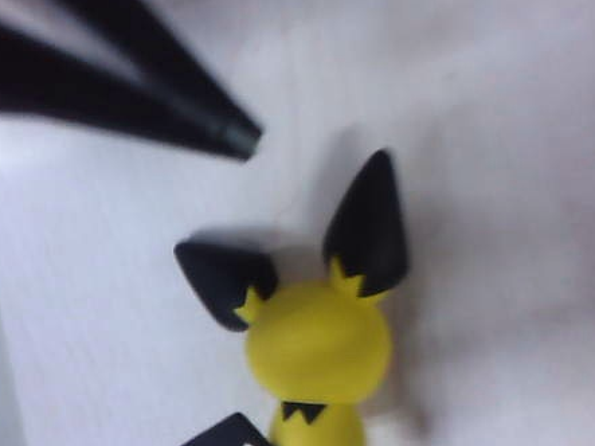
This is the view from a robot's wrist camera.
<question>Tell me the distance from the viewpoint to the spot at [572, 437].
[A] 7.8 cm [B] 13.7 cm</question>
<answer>B</answer>
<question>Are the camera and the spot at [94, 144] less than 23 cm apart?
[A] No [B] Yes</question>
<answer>B</answer>
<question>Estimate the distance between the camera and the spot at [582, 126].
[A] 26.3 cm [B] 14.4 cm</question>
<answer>B</answer>
